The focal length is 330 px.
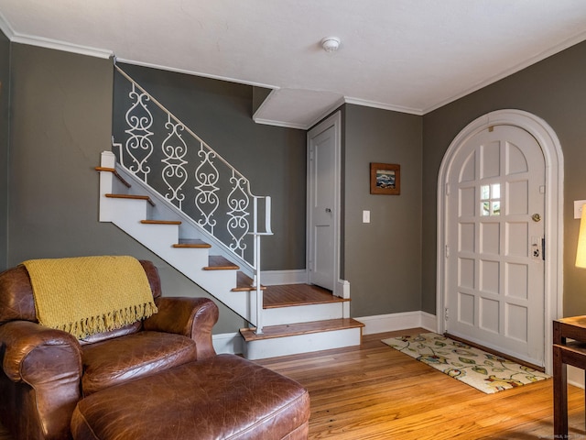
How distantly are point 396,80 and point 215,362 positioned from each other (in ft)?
8.98

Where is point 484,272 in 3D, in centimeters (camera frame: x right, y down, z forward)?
(176, 48, 303)

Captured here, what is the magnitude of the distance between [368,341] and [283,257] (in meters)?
1.57

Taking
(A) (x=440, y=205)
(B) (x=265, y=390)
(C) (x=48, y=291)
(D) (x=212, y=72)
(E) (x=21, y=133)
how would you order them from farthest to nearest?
(A) (x=440, y=205) → (D) (x=212, y=72) → (E) (x=21, y=133) → (C) (x=48, y=291) → (B) (x=265, y=390)

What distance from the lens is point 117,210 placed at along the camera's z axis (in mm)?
2607

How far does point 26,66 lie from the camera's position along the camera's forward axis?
8.02 feet

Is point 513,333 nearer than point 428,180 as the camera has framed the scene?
Yes

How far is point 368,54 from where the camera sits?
8.39ft

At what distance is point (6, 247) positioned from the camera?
239 centimetres

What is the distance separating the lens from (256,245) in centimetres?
294

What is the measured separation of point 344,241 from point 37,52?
9.90 feet

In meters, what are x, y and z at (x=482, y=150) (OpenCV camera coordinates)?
(1.75, -0.64, 3.04)

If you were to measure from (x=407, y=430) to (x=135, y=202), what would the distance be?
2440 millimetres

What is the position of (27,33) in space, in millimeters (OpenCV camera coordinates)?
(-1908, -1337, 2371)

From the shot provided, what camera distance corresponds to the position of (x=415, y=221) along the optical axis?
147 inches

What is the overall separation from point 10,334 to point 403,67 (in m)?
3.11

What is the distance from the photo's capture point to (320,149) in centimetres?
405

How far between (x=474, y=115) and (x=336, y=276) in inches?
81.6

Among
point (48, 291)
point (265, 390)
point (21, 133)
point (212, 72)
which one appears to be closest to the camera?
point (265, 390)

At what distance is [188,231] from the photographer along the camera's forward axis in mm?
3738

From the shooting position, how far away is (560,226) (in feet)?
7.97

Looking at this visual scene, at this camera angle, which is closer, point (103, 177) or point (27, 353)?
point (27, 353)
